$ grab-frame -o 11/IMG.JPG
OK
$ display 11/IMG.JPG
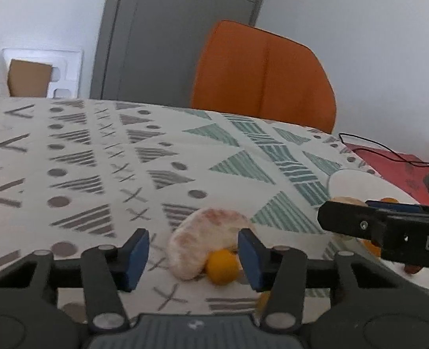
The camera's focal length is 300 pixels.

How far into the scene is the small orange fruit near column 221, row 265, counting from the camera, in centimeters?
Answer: 19.9 cm.
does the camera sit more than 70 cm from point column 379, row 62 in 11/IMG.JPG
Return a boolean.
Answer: True
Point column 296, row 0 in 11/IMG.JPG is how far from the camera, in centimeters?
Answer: 128.8 cm.
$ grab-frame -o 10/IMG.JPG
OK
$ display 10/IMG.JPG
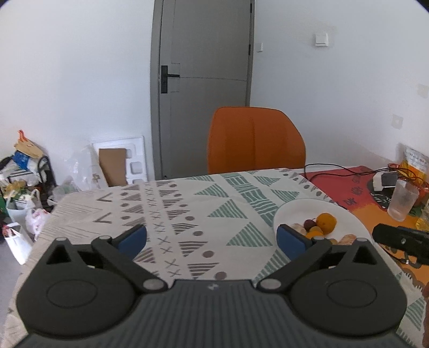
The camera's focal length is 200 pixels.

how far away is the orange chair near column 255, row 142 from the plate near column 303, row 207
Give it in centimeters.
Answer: 52.3 cm.
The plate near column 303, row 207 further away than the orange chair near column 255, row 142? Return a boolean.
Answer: False
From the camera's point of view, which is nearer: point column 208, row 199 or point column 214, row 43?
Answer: Point column 208, row 199.
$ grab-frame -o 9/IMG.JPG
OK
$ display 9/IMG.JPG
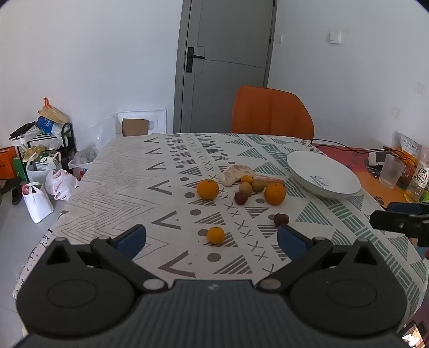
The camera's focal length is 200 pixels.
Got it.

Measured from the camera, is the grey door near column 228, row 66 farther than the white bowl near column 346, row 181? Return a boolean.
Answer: True
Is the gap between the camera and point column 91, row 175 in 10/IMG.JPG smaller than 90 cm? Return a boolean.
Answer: False
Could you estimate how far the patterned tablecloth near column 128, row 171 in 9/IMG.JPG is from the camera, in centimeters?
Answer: 40.9 cm.
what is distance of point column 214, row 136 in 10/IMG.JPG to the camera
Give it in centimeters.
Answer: 72.8 cm.
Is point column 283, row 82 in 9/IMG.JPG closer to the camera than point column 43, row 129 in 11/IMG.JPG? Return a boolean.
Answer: False
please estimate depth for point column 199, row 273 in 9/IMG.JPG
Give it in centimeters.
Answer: 22.6 cm.
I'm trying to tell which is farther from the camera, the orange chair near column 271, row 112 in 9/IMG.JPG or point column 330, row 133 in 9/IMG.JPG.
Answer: Point column 330, row 133 in 9/IMG.JPG.
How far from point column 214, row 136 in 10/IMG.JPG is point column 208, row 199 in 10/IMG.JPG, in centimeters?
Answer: 34.7 cm.
